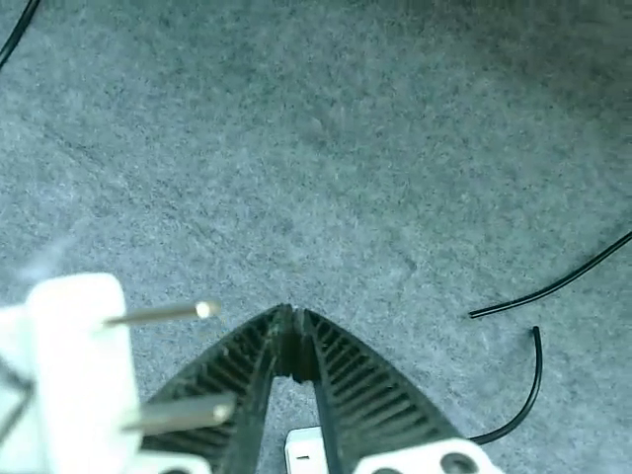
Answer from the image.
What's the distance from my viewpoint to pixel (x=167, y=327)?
268mm
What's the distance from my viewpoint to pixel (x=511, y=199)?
275mm
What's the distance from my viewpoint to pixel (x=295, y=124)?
287mm
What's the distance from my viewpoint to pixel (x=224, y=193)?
280mm
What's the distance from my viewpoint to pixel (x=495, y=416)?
256mm
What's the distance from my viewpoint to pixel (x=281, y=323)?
123mm
